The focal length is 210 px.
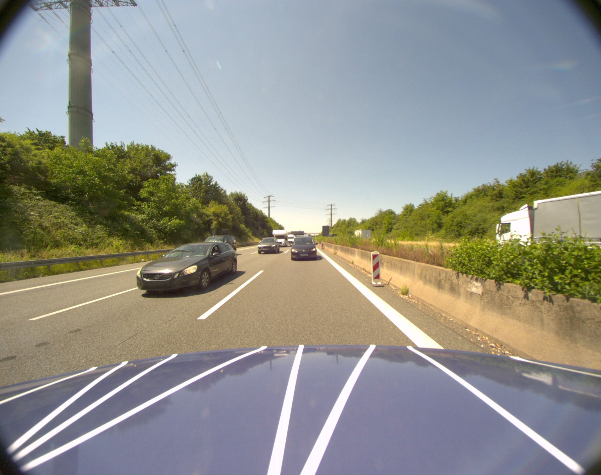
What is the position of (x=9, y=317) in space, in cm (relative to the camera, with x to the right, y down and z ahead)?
(-676, 180, 488)

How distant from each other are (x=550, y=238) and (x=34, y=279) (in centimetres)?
2770

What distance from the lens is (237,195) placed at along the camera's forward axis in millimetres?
75934

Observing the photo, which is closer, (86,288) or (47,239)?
(86,288)

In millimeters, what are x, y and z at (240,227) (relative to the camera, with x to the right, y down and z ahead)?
(-16700, -3312, 57417)

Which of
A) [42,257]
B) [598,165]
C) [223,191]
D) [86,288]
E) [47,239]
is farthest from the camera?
[223,191]

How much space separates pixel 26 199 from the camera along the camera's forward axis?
1583 centimetres

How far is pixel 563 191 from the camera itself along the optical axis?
2151 cm

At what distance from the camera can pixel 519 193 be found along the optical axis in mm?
28395

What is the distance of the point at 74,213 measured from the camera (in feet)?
57.7

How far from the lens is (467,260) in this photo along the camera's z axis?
383 cm

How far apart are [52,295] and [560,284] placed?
38.9 ft

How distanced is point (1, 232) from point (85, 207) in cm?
823

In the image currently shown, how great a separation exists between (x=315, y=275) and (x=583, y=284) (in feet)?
23.9

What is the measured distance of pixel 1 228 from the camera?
12.7 meters

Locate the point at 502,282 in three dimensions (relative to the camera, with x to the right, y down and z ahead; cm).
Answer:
(297, 62, 312)

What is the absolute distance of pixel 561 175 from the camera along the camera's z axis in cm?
2536

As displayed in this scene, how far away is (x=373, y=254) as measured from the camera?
9090mm

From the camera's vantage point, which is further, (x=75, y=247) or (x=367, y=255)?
(x=75, y=247)

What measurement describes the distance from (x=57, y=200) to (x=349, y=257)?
2545 cm

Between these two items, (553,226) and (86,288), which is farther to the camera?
(553,226)

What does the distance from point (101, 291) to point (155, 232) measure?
21.3 meters

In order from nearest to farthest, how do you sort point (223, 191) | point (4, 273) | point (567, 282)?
point (567, 282) < point (4, 273) < point (223, 191)
